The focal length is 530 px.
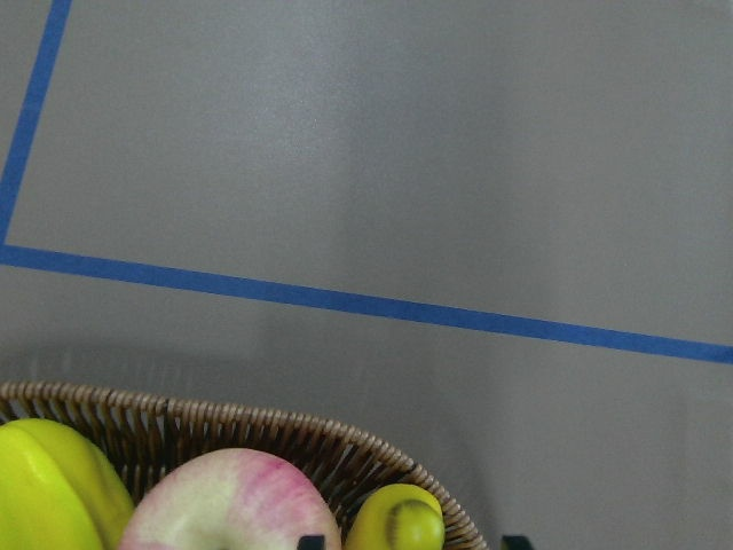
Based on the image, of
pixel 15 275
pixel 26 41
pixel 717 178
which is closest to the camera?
pixel 15 275

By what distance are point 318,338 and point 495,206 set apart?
0.402 ft

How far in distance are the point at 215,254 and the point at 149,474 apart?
0.11m

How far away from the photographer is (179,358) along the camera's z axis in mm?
263

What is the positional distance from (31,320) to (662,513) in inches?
13.31

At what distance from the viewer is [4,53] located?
11.03 inches

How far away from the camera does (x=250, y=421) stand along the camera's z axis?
224 mm

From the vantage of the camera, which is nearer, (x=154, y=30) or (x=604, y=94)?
(x=154, y=30)

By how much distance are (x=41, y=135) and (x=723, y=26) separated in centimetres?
41.2

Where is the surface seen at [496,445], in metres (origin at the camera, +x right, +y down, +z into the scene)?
(0.067, 0.089, 0.274)

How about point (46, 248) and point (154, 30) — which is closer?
point (46, 248)

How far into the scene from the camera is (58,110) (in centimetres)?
27.8

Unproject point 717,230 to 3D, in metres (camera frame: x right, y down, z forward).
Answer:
(0.207, -0.025, 0.311)

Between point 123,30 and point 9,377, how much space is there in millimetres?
191

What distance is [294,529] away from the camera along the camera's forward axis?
7.34 inches

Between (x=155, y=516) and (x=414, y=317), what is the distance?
151 mm

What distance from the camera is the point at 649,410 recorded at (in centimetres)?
28.7

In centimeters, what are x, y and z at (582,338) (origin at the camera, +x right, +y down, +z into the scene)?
(11.8, 3.6, 28.9)

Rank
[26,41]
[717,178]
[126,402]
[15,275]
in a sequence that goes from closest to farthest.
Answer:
[126,402]
[15,275]
[26,41]
[717,178]

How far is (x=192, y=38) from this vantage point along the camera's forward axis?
294 millimetres

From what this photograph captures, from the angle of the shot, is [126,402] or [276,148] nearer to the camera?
[126,402]

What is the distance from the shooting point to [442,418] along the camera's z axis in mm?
273

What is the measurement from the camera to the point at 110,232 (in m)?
0.27
